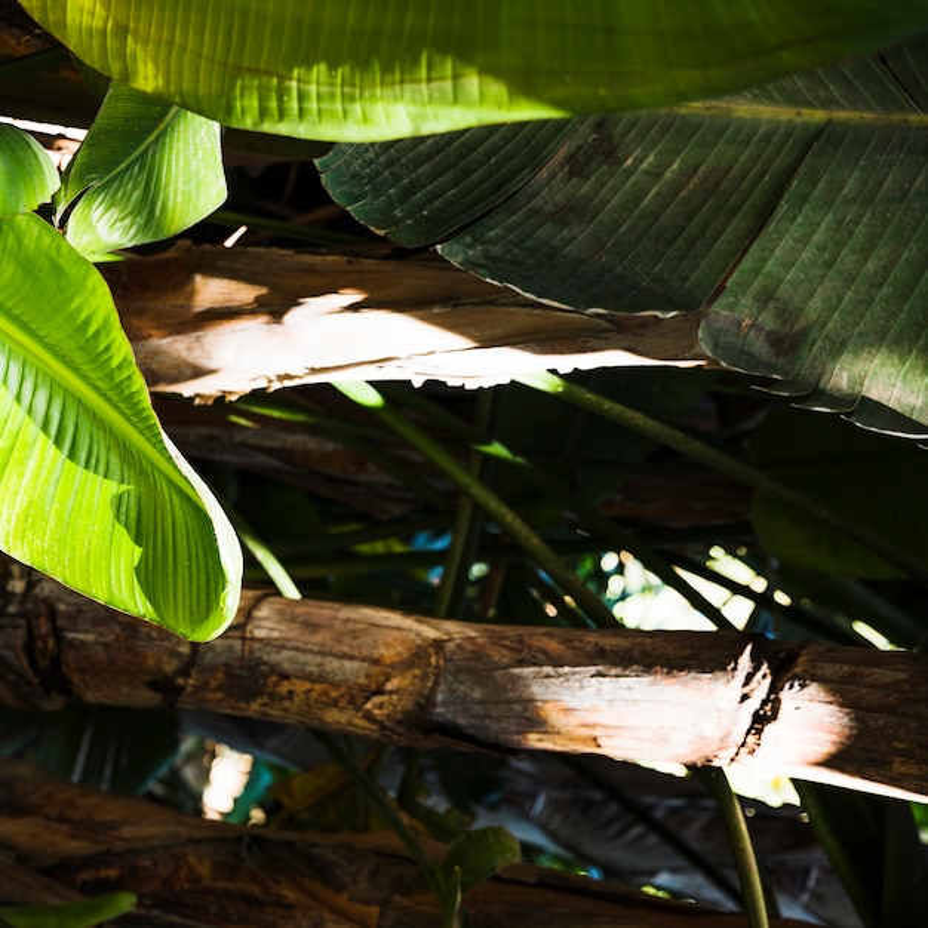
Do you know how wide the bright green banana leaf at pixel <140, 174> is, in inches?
6 inches
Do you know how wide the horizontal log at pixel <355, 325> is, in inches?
6 inches
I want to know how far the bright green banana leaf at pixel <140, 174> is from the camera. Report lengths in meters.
1.79 meters
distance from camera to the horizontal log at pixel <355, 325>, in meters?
2.12 meters
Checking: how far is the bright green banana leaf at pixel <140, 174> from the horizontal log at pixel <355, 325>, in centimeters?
41 centimeters
